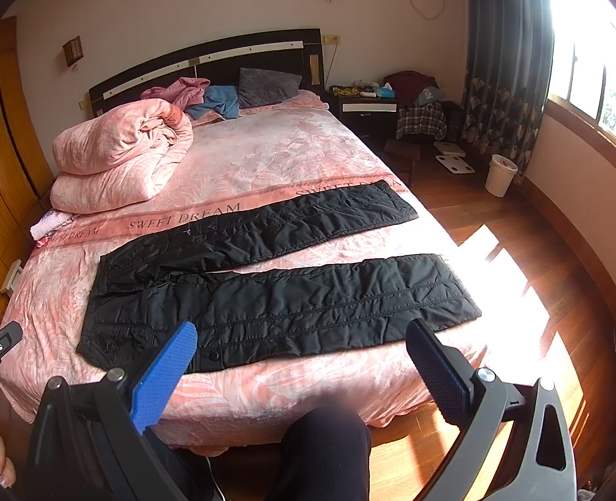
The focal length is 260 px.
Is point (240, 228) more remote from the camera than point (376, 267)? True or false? True.
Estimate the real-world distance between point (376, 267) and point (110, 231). 888 millimetres.
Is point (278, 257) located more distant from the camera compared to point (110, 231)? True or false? False.
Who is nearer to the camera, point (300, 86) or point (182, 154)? Point (182, 154).
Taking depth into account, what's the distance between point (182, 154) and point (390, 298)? 1093 millimetres.
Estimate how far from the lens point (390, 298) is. 486 millimetres.
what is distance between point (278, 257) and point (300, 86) 1729 millimetres.
